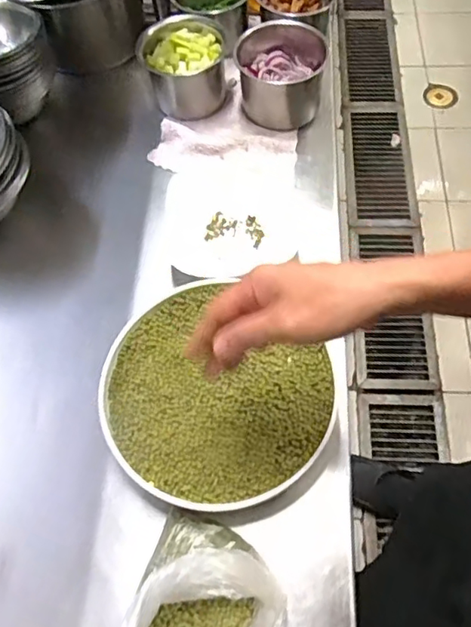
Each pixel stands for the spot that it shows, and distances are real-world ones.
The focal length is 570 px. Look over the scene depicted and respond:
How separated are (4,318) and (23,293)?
3.6 centimetres

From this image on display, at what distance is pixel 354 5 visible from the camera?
2.151 m

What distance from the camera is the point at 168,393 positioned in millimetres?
572

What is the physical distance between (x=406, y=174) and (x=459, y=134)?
240 millimetres

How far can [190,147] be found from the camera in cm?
73.6

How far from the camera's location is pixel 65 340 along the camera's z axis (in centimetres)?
67.4

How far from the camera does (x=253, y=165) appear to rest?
0.721m

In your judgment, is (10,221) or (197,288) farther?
(10,221)

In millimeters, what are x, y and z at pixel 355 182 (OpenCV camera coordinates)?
(380, -413, 1768)

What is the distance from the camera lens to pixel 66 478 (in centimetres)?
60.8

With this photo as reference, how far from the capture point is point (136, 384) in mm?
578

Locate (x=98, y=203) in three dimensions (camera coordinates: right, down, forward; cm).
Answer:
(-17.6, -14.2, 73.5)

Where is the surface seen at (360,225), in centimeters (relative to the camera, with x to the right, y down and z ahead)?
(37.7, -26.7, 169.6)

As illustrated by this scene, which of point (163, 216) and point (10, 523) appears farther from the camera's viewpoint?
point (163, 216)

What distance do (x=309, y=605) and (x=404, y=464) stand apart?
0.905 meters

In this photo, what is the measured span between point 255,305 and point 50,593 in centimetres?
35.2

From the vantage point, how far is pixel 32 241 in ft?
2.372

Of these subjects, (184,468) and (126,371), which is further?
(126,371)

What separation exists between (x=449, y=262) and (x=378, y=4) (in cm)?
220.2

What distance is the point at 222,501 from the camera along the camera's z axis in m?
0.510

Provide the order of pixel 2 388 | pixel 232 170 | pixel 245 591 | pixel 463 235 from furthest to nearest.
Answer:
pixel 463 235 > pixel 232 170 > pixel 2 388 > pixel 245 591

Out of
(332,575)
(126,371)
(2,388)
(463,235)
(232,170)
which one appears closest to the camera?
(332,575)

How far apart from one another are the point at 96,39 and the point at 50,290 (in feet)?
1.264
